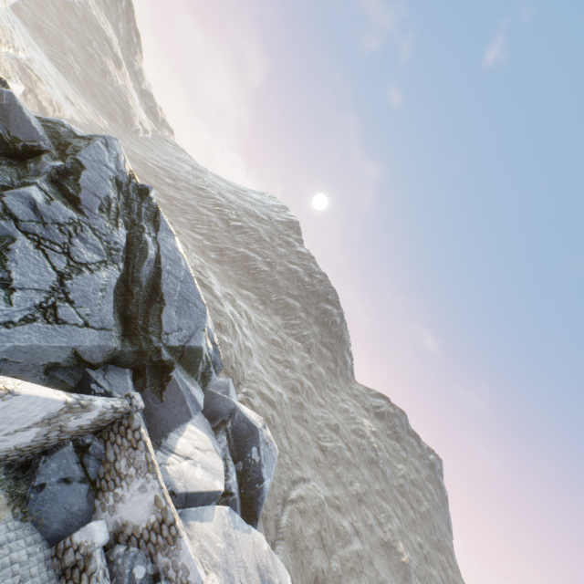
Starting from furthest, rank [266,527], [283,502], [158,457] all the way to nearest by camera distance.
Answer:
[283,502] → [266,527] → [158,457]

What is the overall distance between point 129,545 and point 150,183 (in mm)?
83317

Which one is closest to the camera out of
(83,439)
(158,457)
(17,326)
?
(17,326)

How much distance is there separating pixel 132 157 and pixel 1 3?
3084 inches

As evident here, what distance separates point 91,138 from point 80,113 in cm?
7808

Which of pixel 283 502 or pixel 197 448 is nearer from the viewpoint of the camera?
pixel 197 448

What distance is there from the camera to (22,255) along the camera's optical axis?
920 centimetres

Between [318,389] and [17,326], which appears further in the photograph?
[318,389]

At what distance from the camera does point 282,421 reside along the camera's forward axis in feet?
143

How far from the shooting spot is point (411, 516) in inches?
2785

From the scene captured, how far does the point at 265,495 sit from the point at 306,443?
34.2 m

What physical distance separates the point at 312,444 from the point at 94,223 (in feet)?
166

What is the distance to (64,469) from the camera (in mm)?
9211

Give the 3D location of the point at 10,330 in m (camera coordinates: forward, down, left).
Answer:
(8.20, 1.09, 7.90)

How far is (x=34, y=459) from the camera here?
356 inches

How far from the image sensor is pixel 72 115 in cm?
6456

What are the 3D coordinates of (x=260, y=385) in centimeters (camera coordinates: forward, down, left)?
(4362, 1397, 470)

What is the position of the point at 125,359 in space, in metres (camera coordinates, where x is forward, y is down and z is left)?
(12.31, 2.83, 7.02)

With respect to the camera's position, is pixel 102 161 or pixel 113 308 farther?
pixel 102 161

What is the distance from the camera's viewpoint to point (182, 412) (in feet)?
43.1

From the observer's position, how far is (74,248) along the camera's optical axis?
1095 cm

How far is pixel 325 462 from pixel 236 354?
27756 mm

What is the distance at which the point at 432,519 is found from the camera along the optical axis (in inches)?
3125
